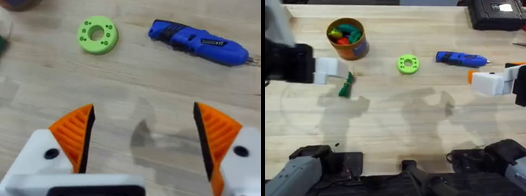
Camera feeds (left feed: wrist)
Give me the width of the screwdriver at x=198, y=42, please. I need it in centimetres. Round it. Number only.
5
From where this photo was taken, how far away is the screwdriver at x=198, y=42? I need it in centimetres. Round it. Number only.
39
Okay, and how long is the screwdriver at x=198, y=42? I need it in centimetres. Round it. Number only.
22
